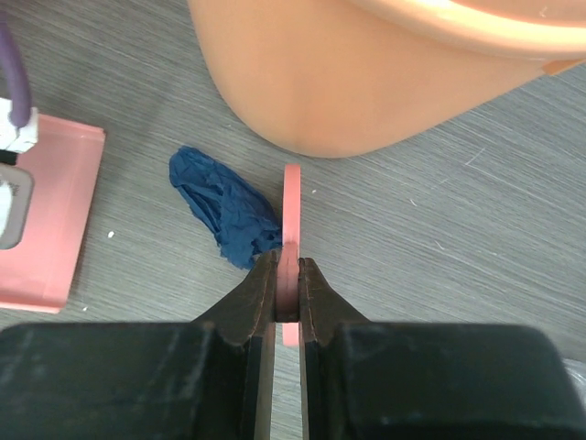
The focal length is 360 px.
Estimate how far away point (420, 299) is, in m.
0.332
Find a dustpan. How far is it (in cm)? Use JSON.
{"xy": [37, 269], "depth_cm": 27.2}
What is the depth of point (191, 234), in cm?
29.9
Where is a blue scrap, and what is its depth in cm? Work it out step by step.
Location: (241, 219)
Endpoints: (199, 219), (249, 184)
Size in pixels = sqrt((249 - 199)^2 + (219 - 184)^2) = 61 px
Physical size: about 4.9 cm
Depth = focal length * physical size / size in pixels = 360 * 4.9 / 61 = 28.9 cm
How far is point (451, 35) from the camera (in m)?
0.090
